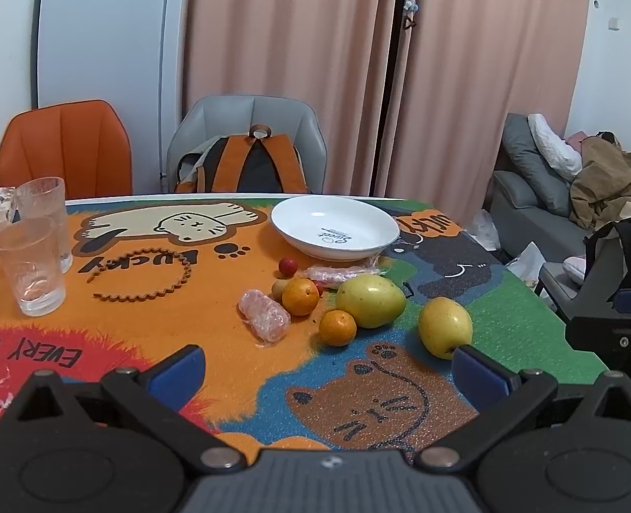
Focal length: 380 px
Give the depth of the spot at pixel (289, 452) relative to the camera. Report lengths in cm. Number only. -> 6.1
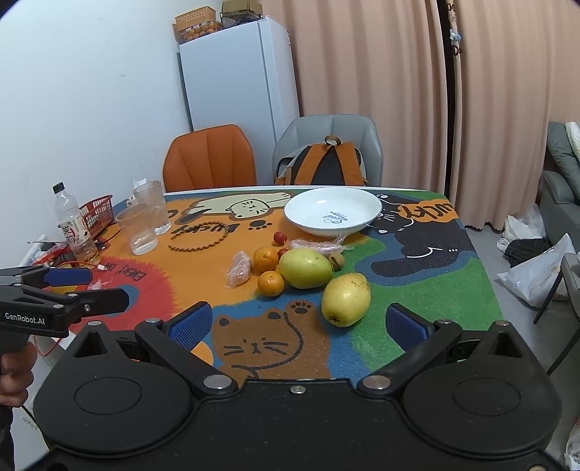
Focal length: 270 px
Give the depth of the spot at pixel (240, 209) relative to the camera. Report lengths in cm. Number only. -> 70.2
